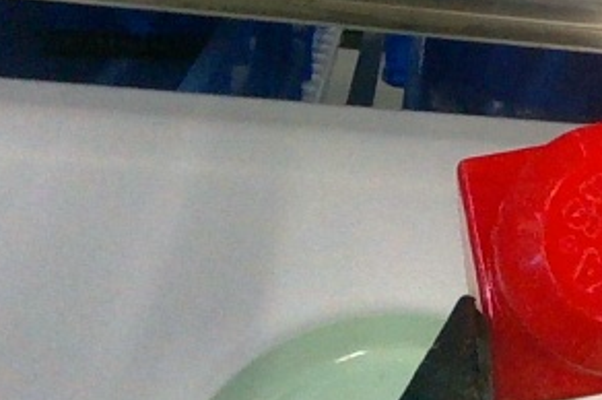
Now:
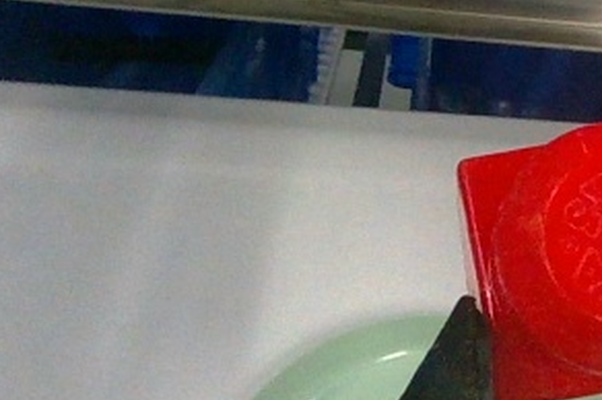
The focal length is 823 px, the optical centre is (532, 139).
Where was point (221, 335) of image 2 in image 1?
[189, 331]
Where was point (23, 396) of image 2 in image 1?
out of view
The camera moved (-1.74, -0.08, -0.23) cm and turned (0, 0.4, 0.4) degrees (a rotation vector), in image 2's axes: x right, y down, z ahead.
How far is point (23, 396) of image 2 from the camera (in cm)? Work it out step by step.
Match in image 1: out of view, so can't triangulate
Estimated depth ≈ 36.0 cm
